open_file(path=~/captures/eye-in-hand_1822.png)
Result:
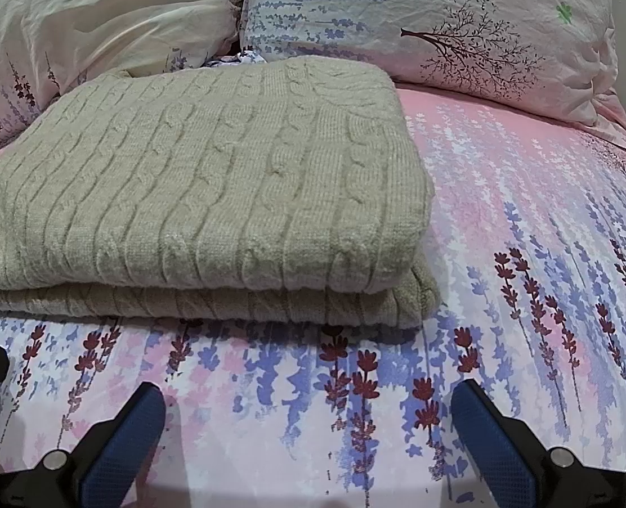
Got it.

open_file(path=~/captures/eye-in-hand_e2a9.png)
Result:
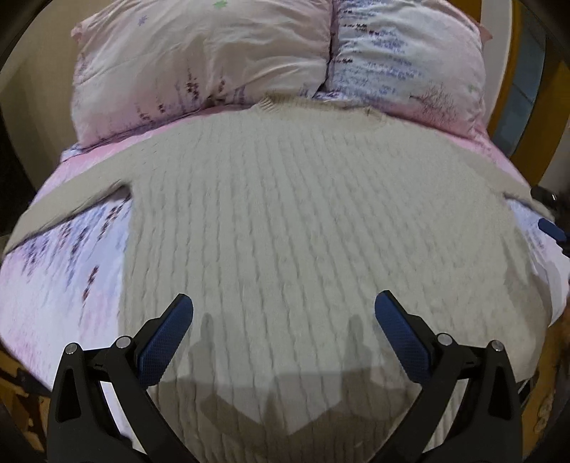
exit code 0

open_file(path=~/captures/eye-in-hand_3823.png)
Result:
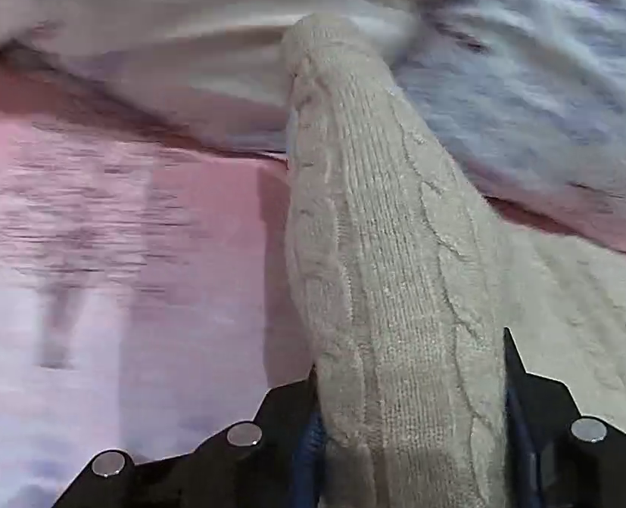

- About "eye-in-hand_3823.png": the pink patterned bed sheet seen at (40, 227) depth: 16 centimeters
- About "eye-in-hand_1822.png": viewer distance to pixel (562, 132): 28 centimeters
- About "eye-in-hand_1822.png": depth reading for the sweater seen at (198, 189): 12 centimeters
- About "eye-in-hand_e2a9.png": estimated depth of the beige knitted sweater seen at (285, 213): 18 centimeters
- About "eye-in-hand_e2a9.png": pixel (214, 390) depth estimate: 10 centimeters
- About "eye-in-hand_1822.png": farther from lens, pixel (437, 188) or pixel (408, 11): pixel (408, 11)
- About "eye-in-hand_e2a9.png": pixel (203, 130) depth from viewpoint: 27 centimeters
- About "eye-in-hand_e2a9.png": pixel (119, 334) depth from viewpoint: 11 centimeters
